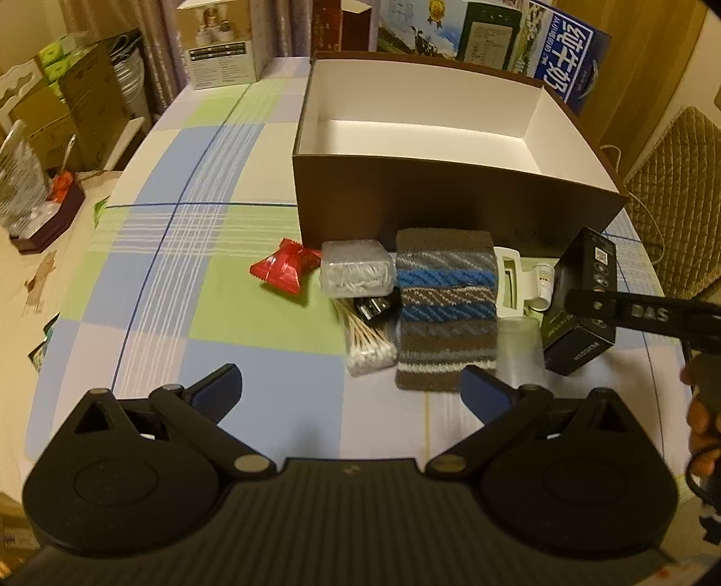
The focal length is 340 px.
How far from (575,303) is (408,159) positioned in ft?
0.520

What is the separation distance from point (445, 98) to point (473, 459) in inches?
18.91

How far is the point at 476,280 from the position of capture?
0.276m

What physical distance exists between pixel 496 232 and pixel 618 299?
178 mm

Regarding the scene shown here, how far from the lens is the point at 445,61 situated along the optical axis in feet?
1.201

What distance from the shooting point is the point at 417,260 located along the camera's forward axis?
0.281 m

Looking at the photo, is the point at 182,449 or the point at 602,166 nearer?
the point at 182,449

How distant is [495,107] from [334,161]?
338 mm

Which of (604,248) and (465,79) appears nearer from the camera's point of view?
(604,248)

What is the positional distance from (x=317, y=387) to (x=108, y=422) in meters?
0.208

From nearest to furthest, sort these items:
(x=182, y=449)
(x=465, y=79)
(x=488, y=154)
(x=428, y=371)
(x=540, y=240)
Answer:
(x=182, y=449)
(x=428, y=371)
(x=540, y=240)
(x=465, y=79)
(x=488, y=154)

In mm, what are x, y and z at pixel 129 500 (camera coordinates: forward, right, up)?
(42, -40, -39)

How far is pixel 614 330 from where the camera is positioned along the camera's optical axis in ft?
0.707

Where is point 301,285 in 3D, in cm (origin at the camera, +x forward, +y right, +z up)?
(31.8, -4.9, 0.2)

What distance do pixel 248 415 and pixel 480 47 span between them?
59.0cm

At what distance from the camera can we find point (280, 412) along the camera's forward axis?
0.838ft

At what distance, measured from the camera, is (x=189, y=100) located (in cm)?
49.7

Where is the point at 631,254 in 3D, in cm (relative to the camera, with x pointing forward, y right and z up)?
(36.3, 40.4, 4.7)

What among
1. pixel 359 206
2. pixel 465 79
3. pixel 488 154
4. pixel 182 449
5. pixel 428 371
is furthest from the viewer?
pixel 488 154

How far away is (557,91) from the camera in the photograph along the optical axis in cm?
46.9

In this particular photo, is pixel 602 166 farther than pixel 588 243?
Yes

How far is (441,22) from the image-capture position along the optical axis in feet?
1.321

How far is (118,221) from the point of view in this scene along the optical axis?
13.92 inches
